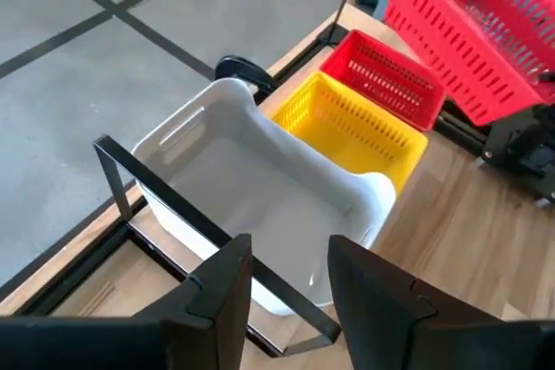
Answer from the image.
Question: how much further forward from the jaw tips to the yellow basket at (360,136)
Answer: Roughly 342 mm.

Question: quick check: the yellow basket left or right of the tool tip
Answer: Right.

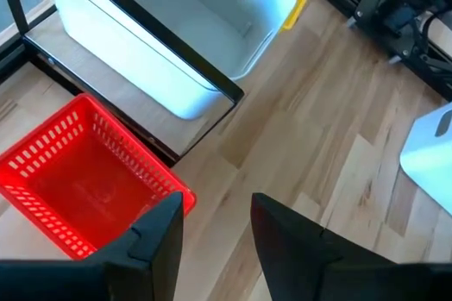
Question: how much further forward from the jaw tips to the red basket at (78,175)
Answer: Roughly 176 mm.

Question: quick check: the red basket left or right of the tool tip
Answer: Left.

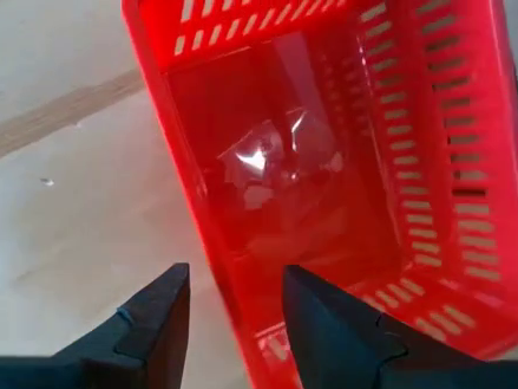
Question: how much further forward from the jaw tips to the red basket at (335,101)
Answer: Roughly 80 mm.

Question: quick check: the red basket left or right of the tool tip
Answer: Right.

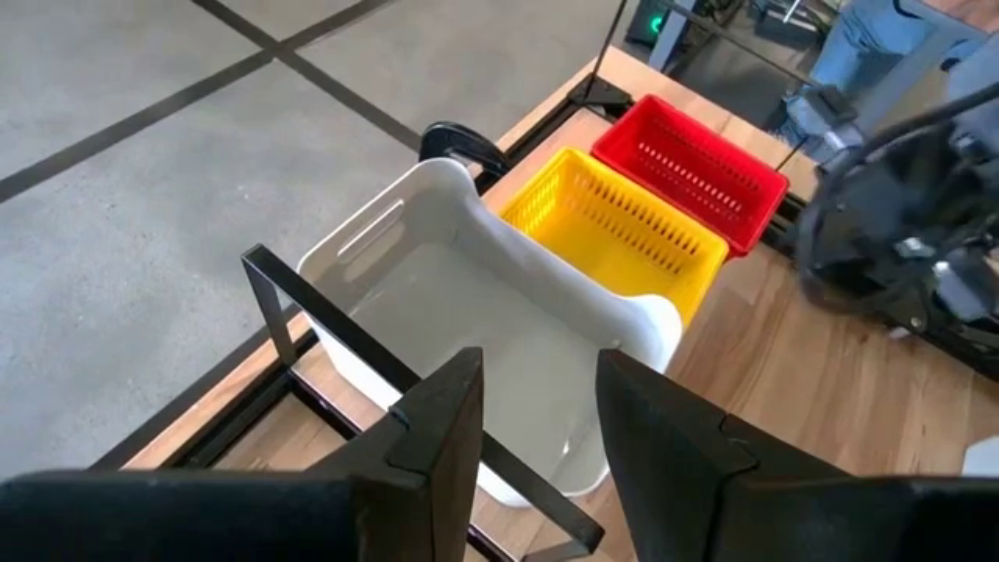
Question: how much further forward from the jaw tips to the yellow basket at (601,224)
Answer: Roughly 357 mm.

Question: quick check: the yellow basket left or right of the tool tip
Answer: Right.

